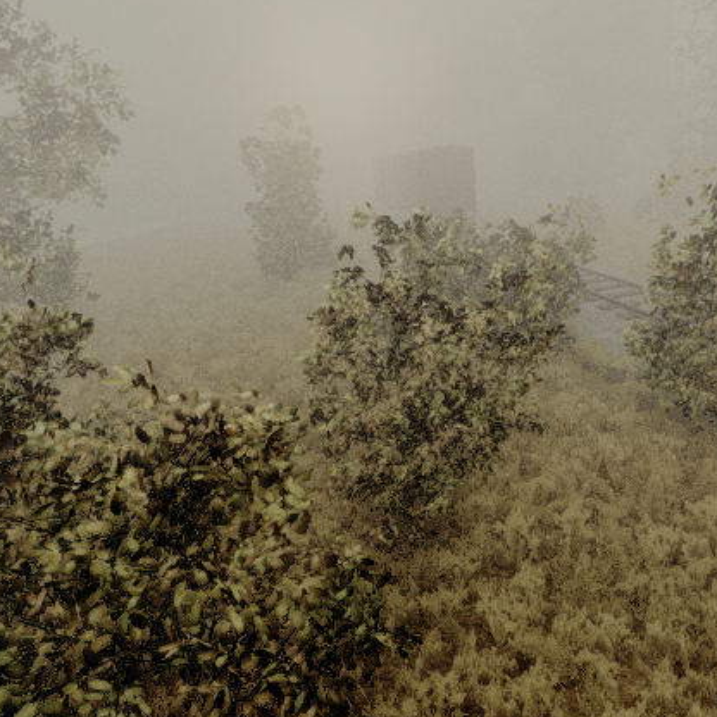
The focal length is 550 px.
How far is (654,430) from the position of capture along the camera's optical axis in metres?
9.10

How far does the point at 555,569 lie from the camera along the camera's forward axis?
6.99m

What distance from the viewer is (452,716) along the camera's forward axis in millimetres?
4962

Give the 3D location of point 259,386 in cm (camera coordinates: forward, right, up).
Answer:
(1308, -225, -62)

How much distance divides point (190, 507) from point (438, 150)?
30.3 metres

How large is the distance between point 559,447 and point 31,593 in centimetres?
789

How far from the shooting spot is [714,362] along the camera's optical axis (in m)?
8.34

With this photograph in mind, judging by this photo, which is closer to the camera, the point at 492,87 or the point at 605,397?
the point at 605,397

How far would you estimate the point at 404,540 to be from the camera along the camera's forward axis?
7344mm

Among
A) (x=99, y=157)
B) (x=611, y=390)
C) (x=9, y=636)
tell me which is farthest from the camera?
(x=99, y=157)

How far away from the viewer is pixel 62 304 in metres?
18.4

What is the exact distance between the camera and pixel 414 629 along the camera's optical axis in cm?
649

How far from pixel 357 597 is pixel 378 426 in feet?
9.49

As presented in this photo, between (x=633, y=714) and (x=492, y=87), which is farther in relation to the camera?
(x=492, y=87)

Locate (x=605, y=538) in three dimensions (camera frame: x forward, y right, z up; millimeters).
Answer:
(7013, 3220, -2319)

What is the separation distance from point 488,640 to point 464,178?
97.1ft

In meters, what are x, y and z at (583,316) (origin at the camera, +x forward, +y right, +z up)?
(15.01, 6.35, 1.21)

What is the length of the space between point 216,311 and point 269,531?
17.8 m

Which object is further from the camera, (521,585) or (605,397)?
(605,397)

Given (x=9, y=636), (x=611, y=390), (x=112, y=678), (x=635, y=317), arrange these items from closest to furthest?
1. (x=9, y=636)
2. (x=112, y=678)
3. (x=611, y=390)
4. (x=635, y=317)
